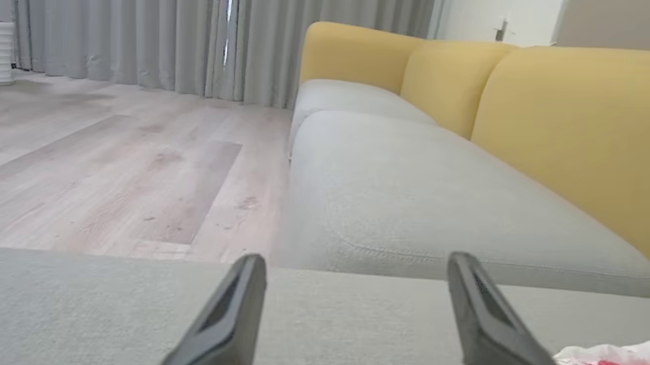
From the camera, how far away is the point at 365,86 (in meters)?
2.56

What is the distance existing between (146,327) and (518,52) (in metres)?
1.51

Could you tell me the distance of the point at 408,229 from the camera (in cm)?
63.8

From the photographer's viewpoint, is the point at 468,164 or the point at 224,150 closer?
the point at 468,164

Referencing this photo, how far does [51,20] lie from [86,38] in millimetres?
253

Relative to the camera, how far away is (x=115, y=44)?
351.8 centimetres

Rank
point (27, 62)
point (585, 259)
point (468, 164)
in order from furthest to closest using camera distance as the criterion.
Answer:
point (27, 62) → point (468, 164) → point (585, 259)

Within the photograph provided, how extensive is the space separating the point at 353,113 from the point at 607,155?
2.655 ft

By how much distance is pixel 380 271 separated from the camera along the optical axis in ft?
1.96

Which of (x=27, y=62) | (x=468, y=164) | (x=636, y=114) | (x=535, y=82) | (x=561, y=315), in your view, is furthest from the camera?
(x=27, y=62)

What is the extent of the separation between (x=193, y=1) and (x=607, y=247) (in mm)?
3400

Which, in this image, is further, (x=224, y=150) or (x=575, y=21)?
(x=224, y=150)

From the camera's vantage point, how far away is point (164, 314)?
32.3 centimetres

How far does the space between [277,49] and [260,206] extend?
2.27m

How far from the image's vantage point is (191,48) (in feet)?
11.66

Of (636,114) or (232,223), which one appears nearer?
(636,114)

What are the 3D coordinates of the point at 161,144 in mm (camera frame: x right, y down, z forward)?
(-737, -165, 2152)

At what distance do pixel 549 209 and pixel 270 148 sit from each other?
1727 mm

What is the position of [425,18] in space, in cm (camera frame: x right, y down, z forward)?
(77.1, -124.0, 357.3)

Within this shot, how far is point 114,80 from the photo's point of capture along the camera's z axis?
3583mm

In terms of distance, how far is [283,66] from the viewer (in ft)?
11.86

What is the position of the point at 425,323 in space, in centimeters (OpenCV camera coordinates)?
(7.9, 11.2, 35.0)

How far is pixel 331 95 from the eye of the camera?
6.576 feet
